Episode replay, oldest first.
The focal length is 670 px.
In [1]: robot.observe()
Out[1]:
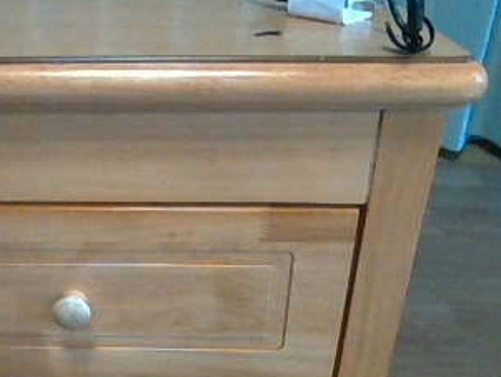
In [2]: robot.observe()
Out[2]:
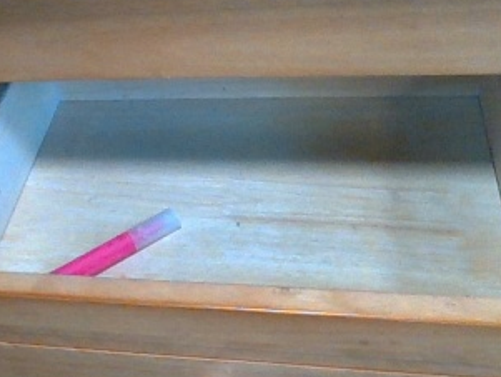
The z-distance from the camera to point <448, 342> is 11 in.
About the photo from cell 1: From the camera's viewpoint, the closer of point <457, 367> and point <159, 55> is point <159, 55>.
